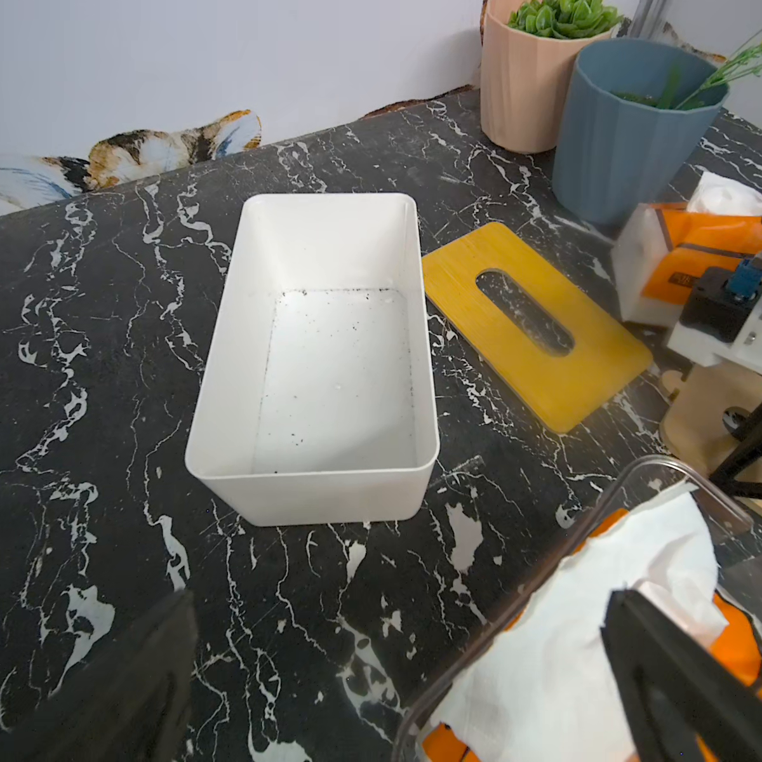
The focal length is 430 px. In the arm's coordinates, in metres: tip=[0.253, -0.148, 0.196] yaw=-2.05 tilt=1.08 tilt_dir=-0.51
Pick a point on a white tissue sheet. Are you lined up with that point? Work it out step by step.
White tissue sheet: pixel (532, 702)
Going straight down, the gripper lands at: (392, 661)
Gap right in the image ≈ 0.050 m
Gap up in the image ≈ -0.017 m
Image right, in the arm's axes = (cos(yaw), sin(yaw)) = (cos(-2.05), sin(-2.05)) = (-0.461, -0.887)
Image up, in the arm's axes = (-sin(yaw), cos(yaw)) = (0.887, -0.461)
Move = gap right * image right + gap up * image up = 0.050 * (-0.461, -0.887) + (-0.017) * (0.887, -0.461) = (-0.038, -0.037) m
Goal = tip + move = (0.253, -0.148) + (-0.038, -0.037) = (0.215, -0.185) m
Distance to move = sqrt((-0.038)^2 + (-0.037)^2) = 0.053 m
Lined up (within 0.02 m)? 0.053 >= 0.02, so no
